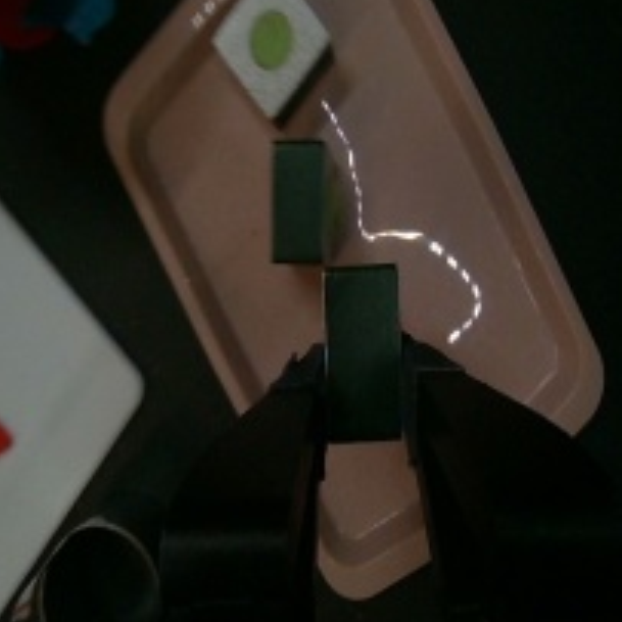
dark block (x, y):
(295, 194)
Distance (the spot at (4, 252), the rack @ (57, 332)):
rack not found
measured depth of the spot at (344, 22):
21.9 centimetres
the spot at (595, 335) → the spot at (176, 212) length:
20.0 centimetres
